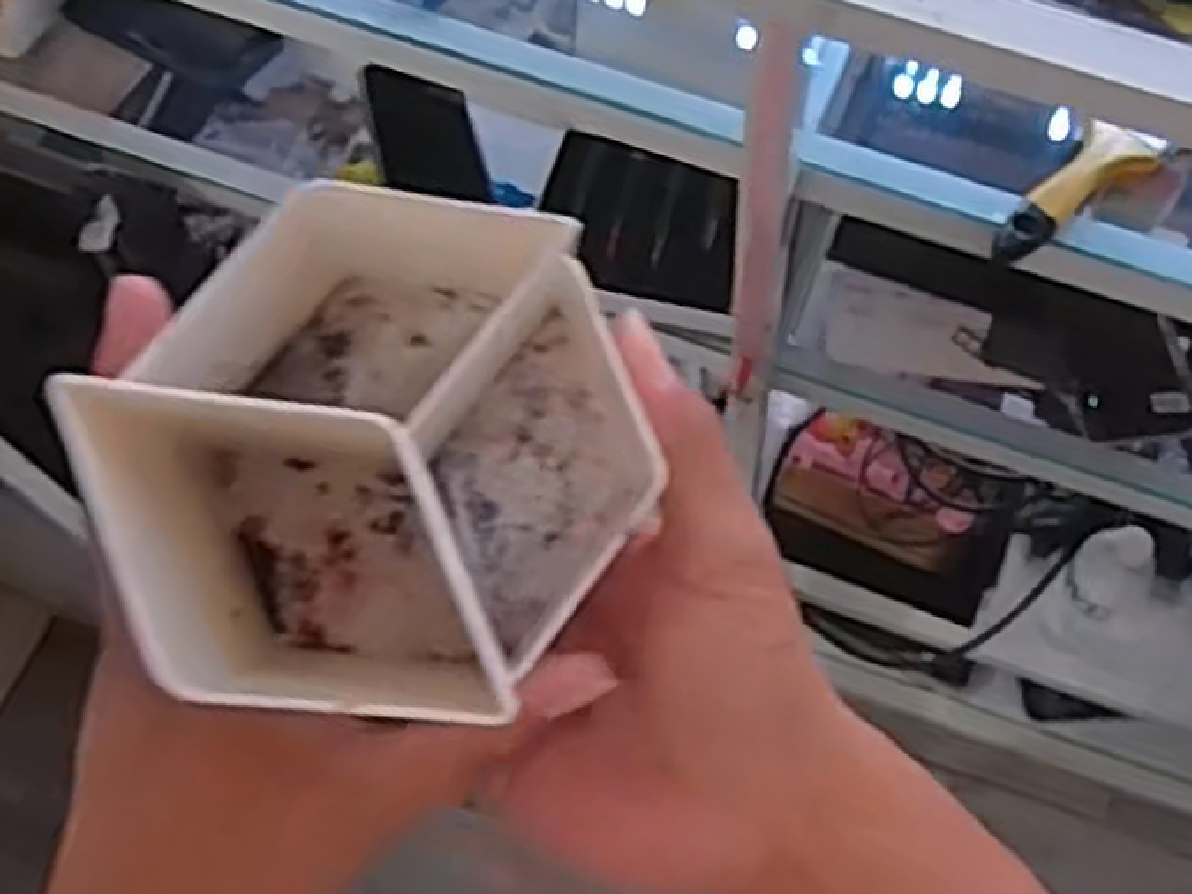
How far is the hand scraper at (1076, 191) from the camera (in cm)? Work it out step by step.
Endpoints: (991, 255), (1167, 142)
True size ≈ 11.1 cm
Size in pixels = √((1167 - 991)² + (255 - 142)²) = 209 px
Focal length ≈ 1330 px
Distance = focal length × true size / size in pixels = 1330 × 11.1 / 209 = 70.6 cm
